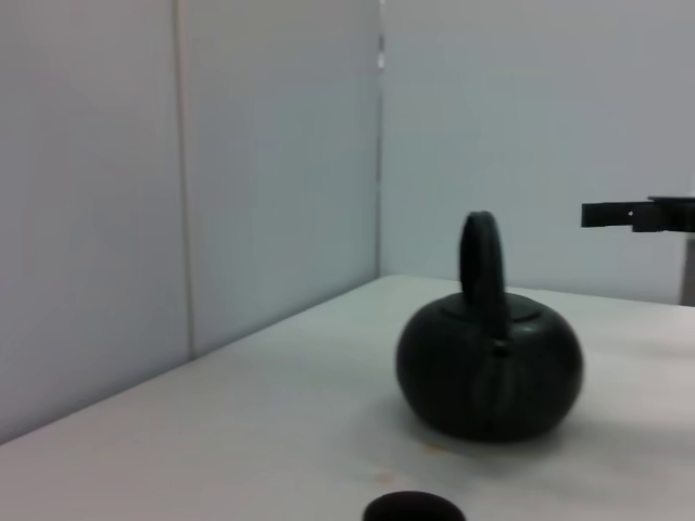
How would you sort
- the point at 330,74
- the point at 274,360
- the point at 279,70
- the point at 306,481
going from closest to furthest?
the point at 306,481 < the point at 274,360 < the point at 279,70 < the point at 330,74

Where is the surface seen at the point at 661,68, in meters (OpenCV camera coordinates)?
(0.365, -0.221, 0.759)

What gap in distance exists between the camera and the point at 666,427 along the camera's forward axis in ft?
1.56

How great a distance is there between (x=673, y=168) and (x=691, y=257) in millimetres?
110

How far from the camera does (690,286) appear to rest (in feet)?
2.64

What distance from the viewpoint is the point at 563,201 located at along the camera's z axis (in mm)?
844

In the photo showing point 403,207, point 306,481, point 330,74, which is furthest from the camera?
point 403,207

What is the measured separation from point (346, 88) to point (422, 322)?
18.09 inches

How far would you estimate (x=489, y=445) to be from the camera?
1.491ft

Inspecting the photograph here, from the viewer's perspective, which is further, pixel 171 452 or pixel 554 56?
pixel 554 56

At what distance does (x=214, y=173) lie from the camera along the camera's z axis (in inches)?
25.09

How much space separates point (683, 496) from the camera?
388 millimetres

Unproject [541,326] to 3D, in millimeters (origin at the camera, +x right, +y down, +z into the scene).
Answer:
(133, 42, 440)

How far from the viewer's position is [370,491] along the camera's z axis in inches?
15.82

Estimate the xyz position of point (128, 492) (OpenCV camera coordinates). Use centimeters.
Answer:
(-12.9, 14.0, 40.8)

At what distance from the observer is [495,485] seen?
0.41 metres

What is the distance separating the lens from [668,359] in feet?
2.01

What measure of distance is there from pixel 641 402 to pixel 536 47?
0.48 meters

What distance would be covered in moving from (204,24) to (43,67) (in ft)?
0.58

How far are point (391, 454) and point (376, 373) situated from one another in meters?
0.15

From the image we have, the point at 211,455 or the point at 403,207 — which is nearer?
the point at 211,455

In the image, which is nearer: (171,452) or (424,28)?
(171,452)

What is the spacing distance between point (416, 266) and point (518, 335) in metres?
0.53
